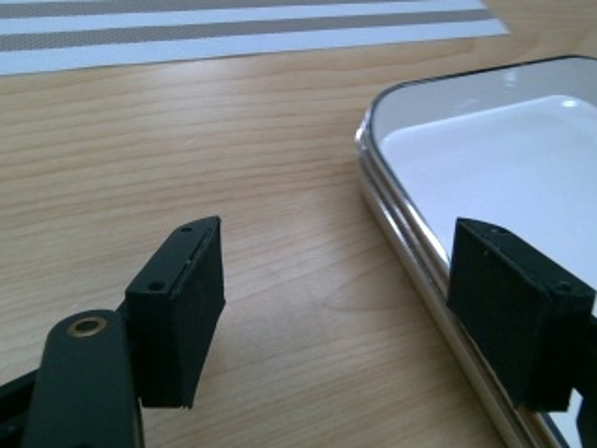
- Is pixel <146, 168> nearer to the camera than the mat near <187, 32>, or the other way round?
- Pixel <146, 168>.
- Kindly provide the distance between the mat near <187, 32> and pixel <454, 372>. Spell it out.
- Nineteen centimetres.
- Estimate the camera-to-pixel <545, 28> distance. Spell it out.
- Twenty-six centimetres.
